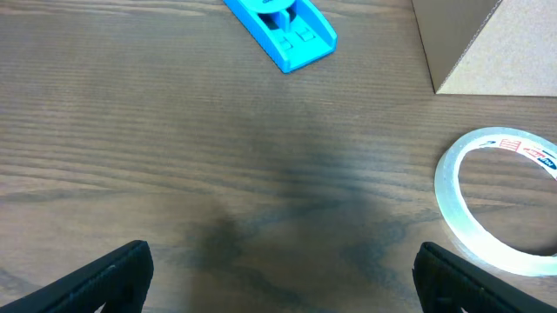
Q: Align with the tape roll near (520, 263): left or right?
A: It's right for the tape roll near (520, 263).
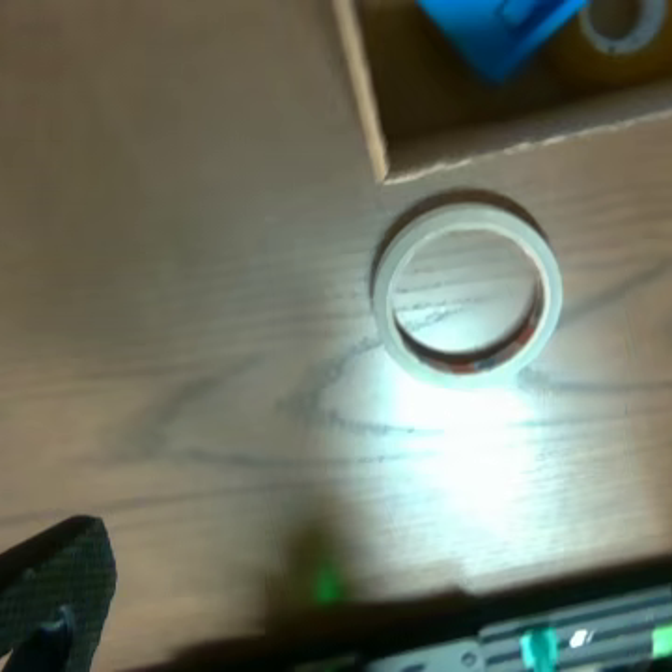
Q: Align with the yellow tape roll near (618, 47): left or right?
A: It's right for the yellow tape roll near (618, 47).
